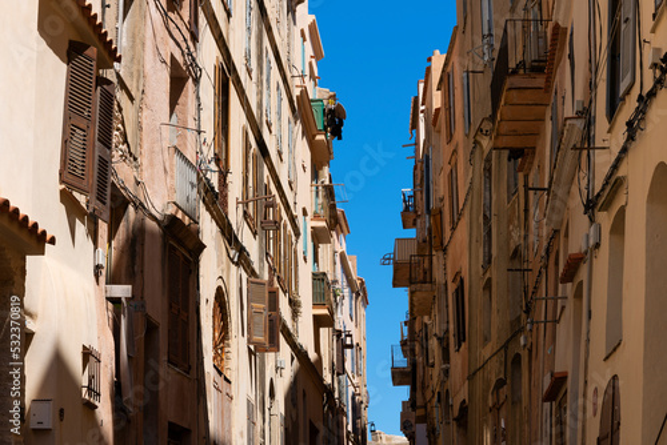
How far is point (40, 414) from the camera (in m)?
11.66
